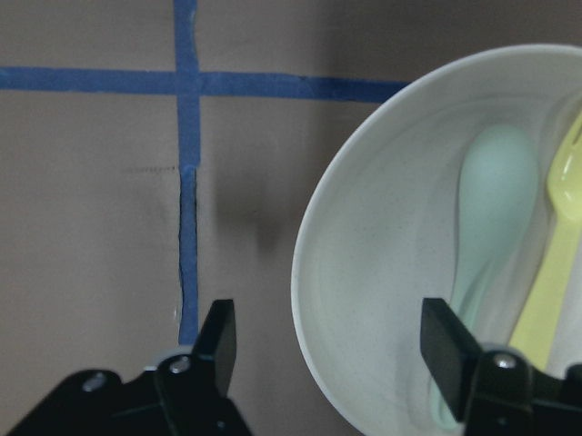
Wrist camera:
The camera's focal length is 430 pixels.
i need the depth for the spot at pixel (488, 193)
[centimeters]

18.2 cm

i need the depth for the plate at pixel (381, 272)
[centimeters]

20.4 cm

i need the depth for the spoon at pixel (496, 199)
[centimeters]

18.2 cm

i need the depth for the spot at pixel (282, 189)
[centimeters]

20.1 cm

